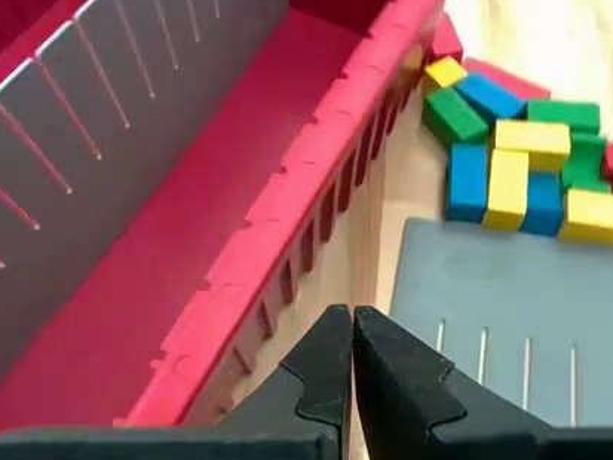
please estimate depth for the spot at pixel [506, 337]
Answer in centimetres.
35.2 centimetres, roughly.
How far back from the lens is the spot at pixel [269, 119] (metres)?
Around 0.440 metres.
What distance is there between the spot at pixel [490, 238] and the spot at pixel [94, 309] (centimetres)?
Somewhere around 32.0 centimetres.
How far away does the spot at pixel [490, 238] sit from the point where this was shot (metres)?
0.394 metres, roughly.
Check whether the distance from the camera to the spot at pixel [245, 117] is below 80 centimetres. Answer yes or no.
Yes.
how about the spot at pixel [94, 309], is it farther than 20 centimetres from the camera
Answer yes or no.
Yes.
